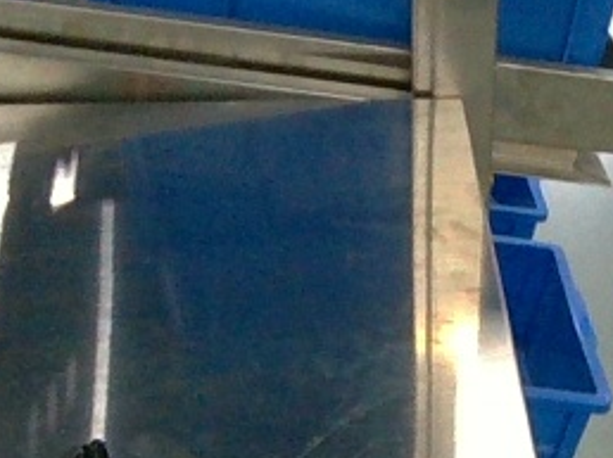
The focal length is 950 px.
- distance camera the surface at x=569, y=338
Answer in millimeters. Answer in JSON.
- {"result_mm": 1180}
- Am I right that the surface at x=573, y=290 is closer to the camera than the surface at x=298, y=86, or not? Answer in JSON.
- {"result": false}
- Let me know the depth of the surface at x=257, y=442. Answer in millimeters. Answer in JSON.
- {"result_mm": 406}
